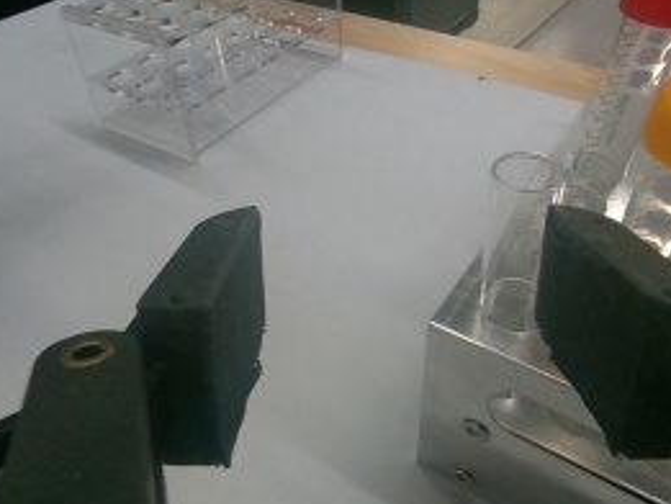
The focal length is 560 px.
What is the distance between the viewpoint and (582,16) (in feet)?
7.157

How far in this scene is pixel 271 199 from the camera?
0.962 ft

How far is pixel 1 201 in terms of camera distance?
30.3 centimetres

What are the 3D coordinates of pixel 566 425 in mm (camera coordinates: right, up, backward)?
(58, -44, -137)

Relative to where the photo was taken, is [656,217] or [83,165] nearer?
[656,217]

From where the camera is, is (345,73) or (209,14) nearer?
(209,14)

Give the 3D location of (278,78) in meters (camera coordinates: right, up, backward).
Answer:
(-0.037, 0.116, -0.375)

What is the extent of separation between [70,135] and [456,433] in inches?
11.87

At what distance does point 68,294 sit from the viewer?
0.252 m

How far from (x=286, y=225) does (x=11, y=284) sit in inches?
4.99

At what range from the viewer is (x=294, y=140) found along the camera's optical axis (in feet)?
1.096

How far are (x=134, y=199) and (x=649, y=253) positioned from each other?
0.268 meters

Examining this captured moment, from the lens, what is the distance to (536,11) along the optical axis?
7.346 feet

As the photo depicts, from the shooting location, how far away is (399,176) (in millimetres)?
302

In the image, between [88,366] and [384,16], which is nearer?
[88,366]

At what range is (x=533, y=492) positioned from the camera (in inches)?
6.15

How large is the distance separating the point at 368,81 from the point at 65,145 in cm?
19.6
